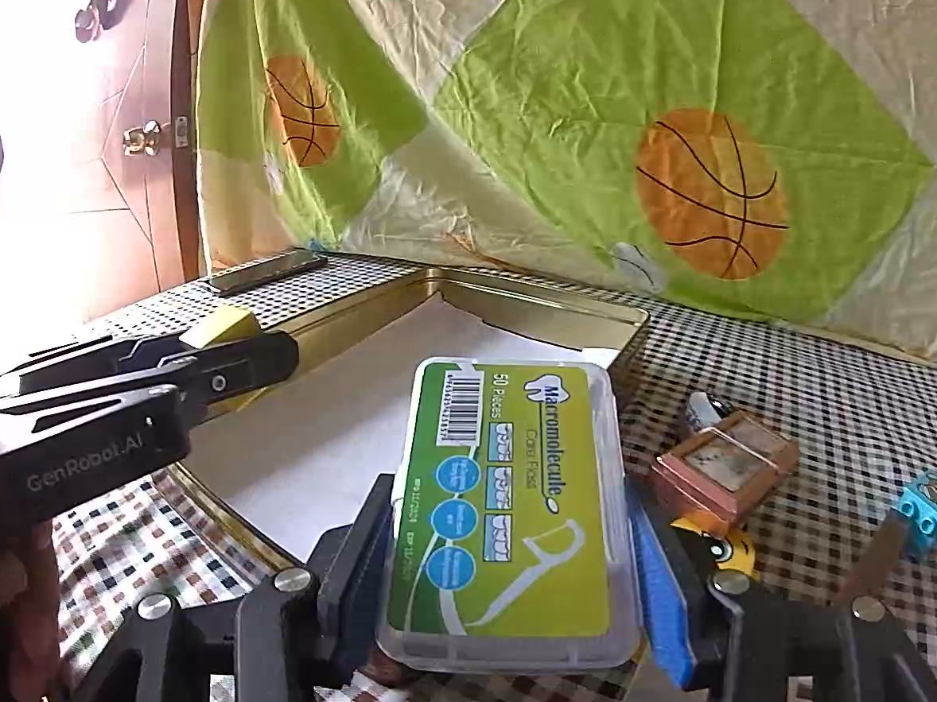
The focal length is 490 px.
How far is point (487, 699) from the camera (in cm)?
13.5
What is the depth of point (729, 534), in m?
0.168
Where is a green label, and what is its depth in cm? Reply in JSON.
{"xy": [500, 538], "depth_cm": 9.3}
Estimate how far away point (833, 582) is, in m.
0.174
